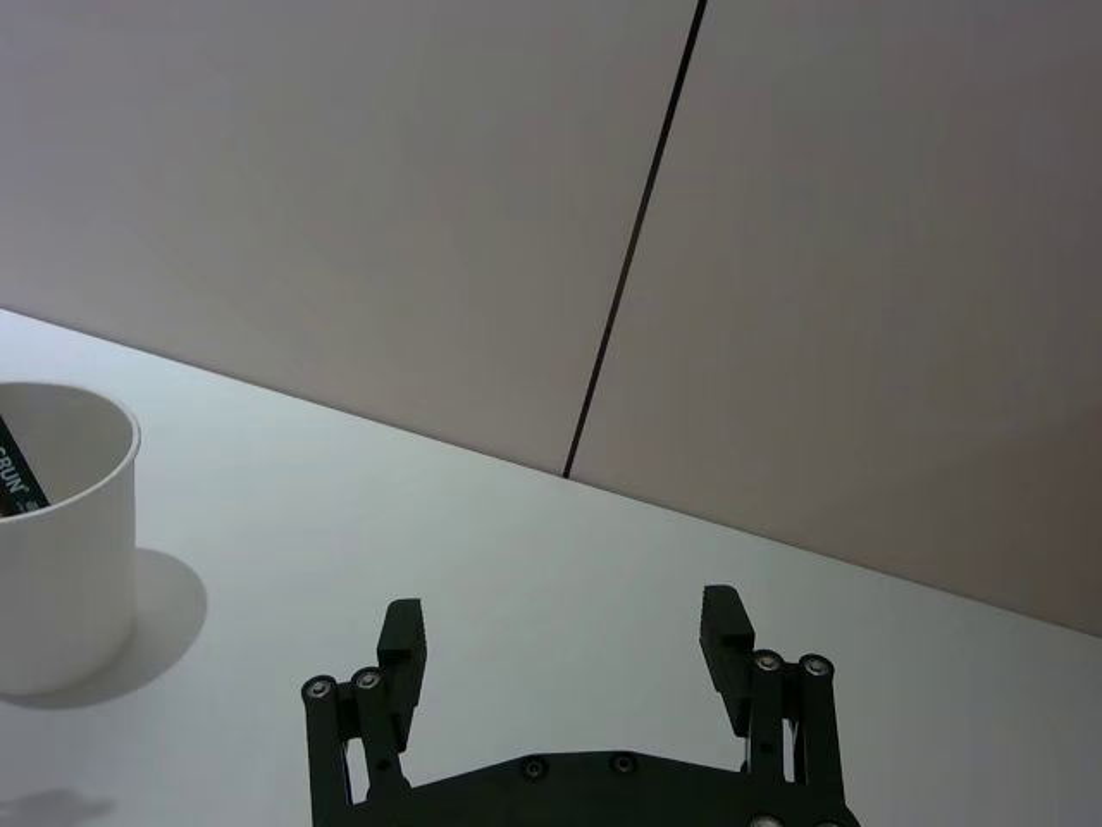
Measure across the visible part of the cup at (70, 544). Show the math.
Physical size ≈ 13.2 cm
Opposite edges: (70, 386), (70, 686)
Size in pixels = 686 - 386 = 300 px
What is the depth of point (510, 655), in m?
0.363
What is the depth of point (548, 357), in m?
0.447
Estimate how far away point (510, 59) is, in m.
0.357
